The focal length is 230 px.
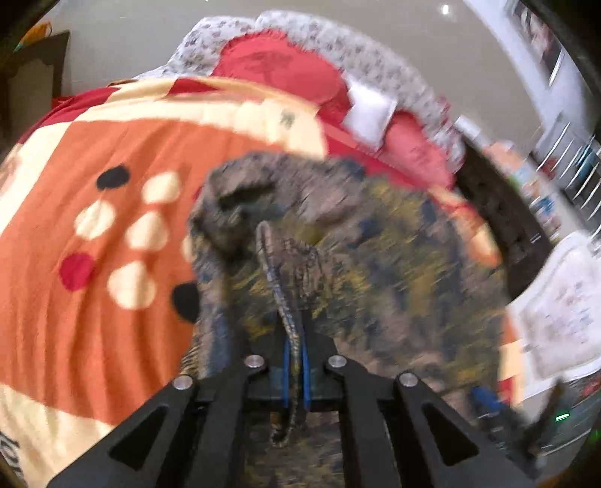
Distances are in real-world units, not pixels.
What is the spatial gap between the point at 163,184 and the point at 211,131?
79mm

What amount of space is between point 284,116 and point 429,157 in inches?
28.93

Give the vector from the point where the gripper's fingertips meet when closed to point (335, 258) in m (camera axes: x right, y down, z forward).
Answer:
(0.038, -0.033, 0.061)

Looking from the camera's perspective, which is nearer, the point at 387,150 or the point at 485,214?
the point at 387,150

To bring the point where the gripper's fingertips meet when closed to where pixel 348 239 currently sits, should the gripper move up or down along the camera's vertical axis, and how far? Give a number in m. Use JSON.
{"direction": "up", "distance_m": 0.050}

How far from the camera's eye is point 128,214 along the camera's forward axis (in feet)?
0.434

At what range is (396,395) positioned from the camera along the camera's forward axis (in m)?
0.060

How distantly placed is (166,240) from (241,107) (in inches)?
7.69

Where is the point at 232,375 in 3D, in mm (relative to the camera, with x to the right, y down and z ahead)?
(-20, 40, 68)

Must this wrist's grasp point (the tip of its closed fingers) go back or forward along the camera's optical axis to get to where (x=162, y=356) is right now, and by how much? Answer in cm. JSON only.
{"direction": "back", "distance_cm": 2.2}

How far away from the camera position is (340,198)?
0.203 m

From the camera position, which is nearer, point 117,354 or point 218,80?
point 117,354

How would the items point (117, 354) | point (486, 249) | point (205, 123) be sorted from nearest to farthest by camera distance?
1. point (117, 354)
2. point (205, 123)
3. point (486, 249)

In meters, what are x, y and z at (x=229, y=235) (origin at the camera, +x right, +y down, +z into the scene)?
(-0.040, -0.014, 0.148)

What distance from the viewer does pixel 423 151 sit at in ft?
2.336

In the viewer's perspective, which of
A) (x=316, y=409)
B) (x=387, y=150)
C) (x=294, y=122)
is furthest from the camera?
(x=387, y=150)

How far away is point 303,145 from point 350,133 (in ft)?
0.671

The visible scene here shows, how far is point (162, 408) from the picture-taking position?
5.0cm

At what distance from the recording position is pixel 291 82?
0.465m

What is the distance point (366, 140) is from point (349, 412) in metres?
0.753

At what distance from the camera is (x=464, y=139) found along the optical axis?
94.8cm

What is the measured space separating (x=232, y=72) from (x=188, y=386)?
2.237 ft

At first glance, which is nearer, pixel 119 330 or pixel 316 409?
pixel 316 409

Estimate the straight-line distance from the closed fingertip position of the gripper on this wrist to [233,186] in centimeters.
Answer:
9.9

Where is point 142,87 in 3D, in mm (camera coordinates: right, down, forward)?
(-217, -248, 215)

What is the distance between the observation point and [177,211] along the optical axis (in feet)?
0.506

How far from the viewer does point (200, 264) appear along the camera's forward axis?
0.132 meters
